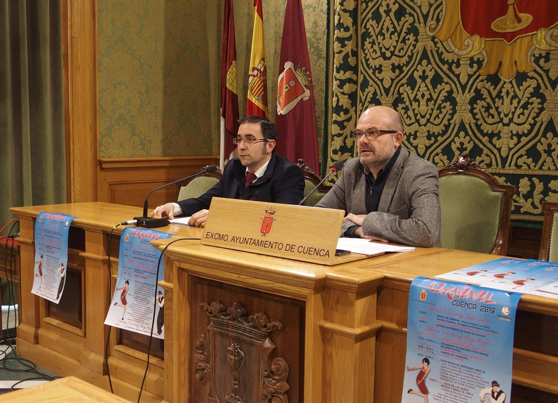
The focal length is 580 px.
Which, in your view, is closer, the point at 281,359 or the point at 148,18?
the point at 281,359

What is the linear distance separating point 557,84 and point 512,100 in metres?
0.25

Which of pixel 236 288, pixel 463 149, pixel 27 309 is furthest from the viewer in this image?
pixel 463 149

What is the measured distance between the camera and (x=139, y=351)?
2.35 m

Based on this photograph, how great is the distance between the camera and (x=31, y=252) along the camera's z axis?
9.39 feet

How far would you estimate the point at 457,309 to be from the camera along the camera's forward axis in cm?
138

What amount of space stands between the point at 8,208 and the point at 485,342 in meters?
3.59

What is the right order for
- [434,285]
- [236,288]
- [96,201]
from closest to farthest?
[434,285] < [236,288] < [96,201]

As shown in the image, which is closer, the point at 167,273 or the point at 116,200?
the point at 167,273

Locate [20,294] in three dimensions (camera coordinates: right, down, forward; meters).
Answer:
(-1.34, 0.48, 2.99)

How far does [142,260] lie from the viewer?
225 cm

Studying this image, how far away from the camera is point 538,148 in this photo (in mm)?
3182

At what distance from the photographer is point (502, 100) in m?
3.30

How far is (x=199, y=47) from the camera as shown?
5.02 meters

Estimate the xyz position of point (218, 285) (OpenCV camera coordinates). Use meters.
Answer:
(-0.19, 0.26, 1.78)

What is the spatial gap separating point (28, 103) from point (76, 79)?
37 cm

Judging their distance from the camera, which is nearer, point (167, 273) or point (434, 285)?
point (434, 285)

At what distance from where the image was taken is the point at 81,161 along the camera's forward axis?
4.24 metres

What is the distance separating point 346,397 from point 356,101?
2.71m

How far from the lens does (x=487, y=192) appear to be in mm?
2670

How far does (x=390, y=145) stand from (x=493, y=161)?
4.07 feet

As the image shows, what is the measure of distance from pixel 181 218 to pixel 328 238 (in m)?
1.26

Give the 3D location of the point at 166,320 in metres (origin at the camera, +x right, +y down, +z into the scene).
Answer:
(-0.38, 0.40, 1.94)
